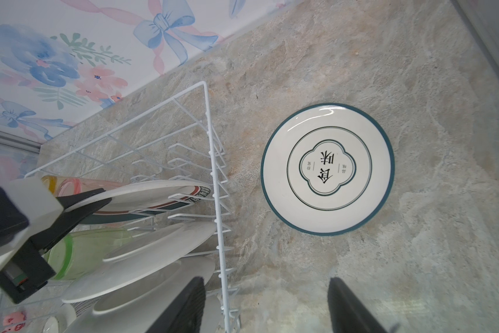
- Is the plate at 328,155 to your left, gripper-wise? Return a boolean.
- False
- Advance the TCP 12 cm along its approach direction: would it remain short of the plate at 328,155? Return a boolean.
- True
